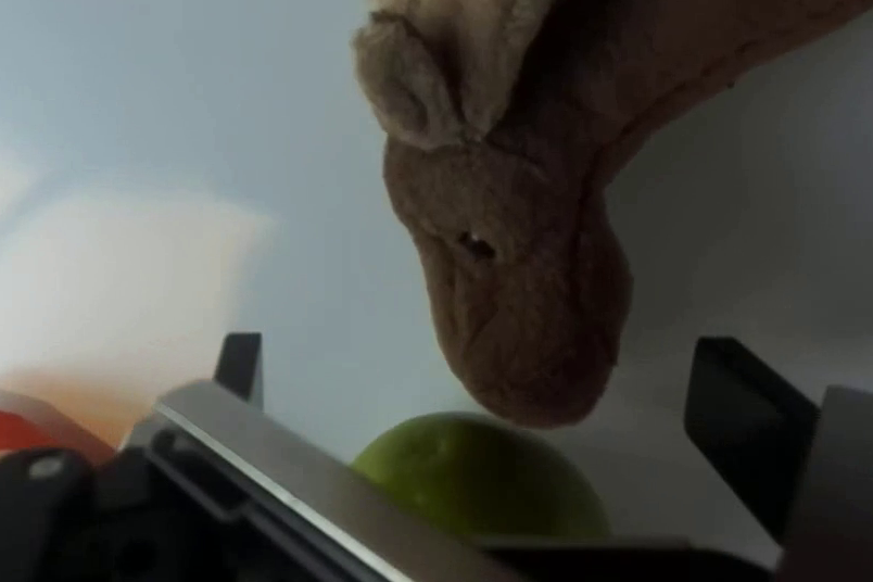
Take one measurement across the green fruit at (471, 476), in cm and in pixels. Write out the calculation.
Physical size ≈ 5.3 cm
Edges: (374, 441), (609, 527)
Size in pixels = √((609 − 374)² + (527 − 441)²) = 250 px
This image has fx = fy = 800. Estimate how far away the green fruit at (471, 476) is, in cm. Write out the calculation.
Distance = focal length × physical size / size in pixels = 800 × 5.3 / 250 = 17.0 cm
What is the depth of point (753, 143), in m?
0.17
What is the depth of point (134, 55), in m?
0.20
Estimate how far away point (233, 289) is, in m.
0.21
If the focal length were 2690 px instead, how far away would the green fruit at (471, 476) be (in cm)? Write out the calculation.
Distance = focal length × physical size / size in pixels = 2690 × 5.3 / 250 = 57.0 cm
